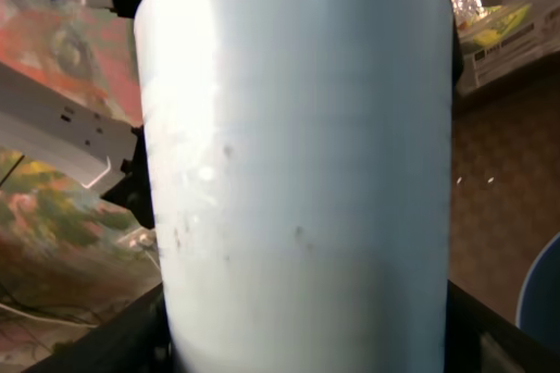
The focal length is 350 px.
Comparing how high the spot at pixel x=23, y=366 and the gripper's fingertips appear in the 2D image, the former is lower.
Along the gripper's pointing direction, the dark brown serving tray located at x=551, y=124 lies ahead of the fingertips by 24cm.
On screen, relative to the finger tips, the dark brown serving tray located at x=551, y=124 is higher.
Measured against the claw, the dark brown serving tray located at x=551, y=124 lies right.
